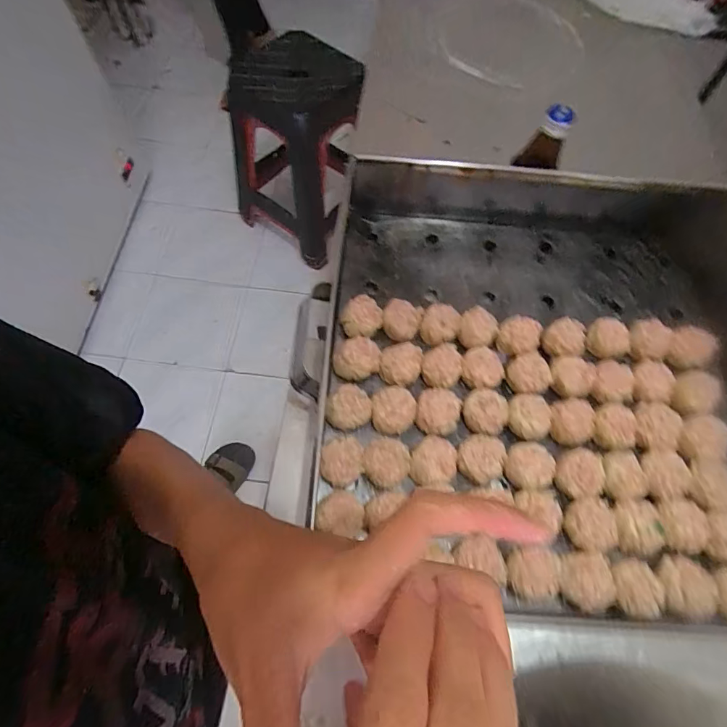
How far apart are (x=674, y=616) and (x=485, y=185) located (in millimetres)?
399

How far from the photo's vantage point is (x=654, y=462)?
14.94 inches

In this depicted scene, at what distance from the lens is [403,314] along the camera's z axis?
420mm

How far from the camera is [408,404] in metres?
0.384

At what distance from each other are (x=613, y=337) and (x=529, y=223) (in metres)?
0.154

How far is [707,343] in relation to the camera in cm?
40.7

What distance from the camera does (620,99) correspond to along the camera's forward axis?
2.565ft

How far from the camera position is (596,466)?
367 mm

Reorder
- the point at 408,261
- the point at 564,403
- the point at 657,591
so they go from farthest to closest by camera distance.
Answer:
the point at 408,261
the point at 564,403
the point at 657,591

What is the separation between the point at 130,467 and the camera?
11.85 inches

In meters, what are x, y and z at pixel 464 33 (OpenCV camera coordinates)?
(0.186, -0.601, 0.780)

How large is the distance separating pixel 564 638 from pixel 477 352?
0.813ft

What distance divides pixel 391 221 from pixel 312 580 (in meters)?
0.402

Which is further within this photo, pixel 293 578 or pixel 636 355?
pixel 636 355

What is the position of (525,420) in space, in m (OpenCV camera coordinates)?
(0.148, 0.051, 0.394)

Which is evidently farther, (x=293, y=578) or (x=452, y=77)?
(x=452, y=77)

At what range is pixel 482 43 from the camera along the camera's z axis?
0.793 m

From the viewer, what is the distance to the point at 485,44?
2.592 feet

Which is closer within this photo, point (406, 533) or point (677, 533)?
point (406, 533)

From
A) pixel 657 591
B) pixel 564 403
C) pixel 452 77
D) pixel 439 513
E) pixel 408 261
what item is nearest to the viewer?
pixel 439 513

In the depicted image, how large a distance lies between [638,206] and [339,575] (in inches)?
18.33

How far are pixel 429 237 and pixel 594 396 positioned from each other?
0.786ft

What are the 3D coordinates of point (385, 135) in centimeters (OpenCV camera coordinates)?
(3.1, -30.2, 57.1)
